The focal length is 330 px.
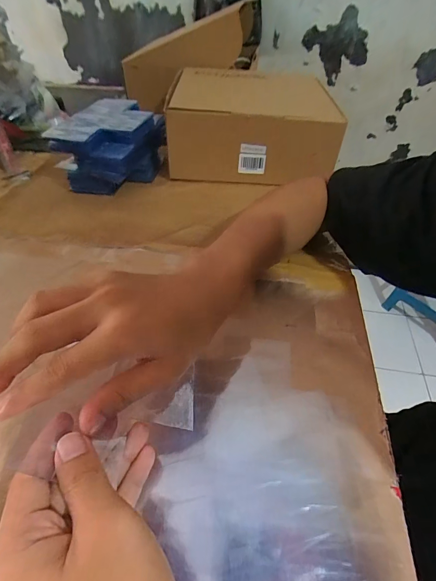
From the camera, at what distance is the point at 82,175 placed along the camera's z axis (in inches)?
19.47

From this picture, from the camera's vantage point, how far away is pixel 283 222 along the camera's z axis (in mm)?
328

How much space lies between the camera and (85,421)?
0.661 ft

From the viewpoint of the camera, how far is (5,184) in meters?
0.547

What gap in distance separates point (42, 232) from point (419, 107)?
5.054ft

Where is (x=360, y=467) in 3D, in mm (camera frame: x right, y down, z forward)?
(100, 125, 236)

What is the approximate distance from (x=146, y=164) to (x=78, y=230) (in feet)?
0.587

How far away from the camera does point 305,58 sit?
1290mm

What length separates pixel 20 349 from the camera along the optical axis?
0.193 meters

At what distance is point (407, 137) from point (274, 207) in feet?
4.684

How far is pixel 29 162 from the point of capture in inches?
23.34

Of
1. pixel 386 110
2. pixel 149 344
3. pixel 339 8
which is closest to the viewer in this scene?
pixel 149 344

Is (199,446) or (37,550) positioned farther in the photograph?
(199,446)

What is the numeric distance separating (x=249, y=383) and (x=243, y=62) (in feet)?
2.350

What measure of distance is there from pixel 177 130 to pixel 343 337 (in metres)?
0.370

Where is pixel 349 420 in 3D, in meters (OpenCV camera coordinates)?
(0.103, 0.101, 0.260)

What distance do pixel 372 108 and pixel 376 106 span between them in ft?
0.057

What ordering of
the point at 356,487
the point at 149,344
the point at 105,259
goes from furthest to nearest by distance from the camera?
1. the point at 105,259
2. the point at 356,487
3. the point at 149,344

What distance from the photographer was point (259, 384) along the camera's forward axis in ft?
0.922

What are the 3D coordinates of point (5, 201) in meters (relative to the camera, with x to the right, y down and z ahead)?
(-0.317, -0.134, 0.497)

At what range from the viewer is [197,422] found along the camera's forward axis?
0.847 feet

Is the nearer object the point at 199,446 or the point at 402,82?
the point at 199,446

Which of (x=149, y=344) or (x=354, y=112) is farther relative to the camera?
(x=354, y=112)
